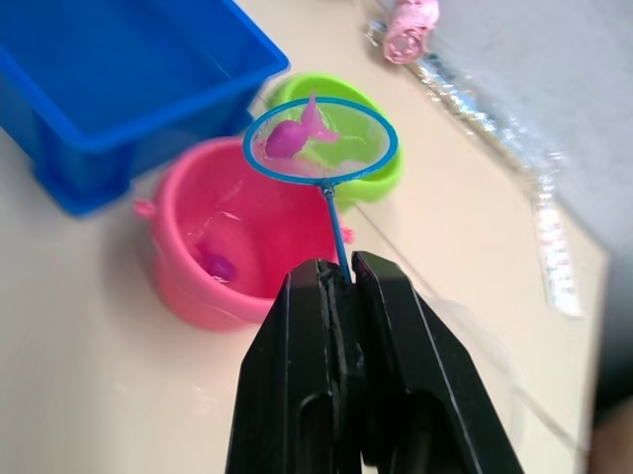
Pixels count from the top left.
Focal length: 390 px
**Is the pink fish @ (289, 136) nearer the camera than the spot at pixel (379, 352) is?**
no

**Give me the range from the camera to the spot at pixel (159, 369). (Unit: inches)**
~9.5in

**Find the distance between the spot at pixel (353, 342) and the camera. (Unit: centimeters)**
~6.6cm

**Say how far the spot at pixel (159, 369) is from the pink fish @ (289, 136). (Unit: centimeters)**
~16.5cm

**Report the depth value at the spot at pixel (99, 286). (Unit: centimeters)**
~24.7cm

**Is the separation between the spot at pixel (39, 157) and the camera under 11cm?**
no

